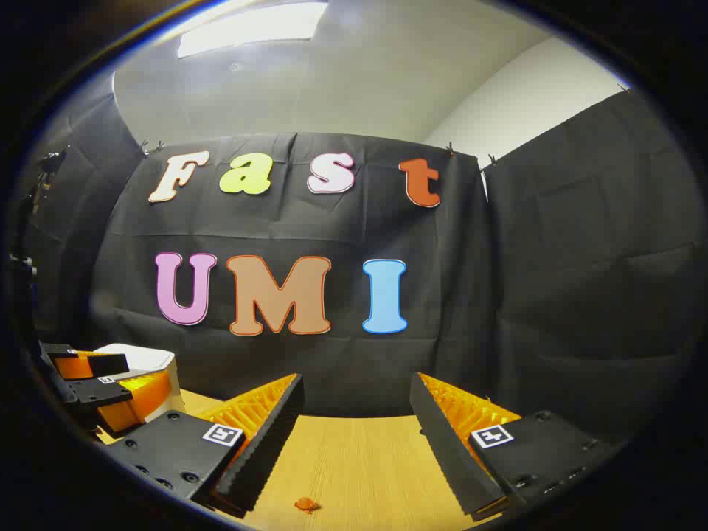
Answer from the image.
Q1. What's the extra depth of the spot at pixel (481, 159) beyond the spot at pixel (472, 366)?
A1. The spot at pixel (481, 159) sits 443 mm further back.

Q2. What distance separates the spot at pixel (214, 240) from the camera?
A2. About 770 mm from the camera.

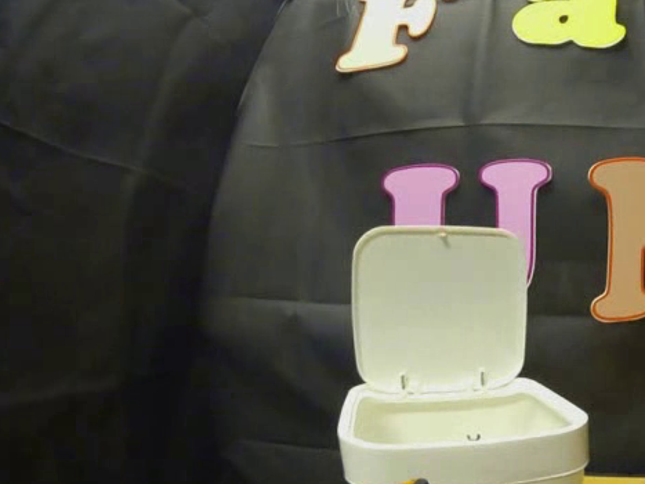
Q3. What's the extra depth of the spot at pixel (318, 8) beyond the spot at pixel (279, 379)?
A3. The spot at pixel (318, 8) sits 149 mm further back.

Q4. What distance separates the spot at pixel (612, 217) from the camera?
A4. About 560 mm from the camera.

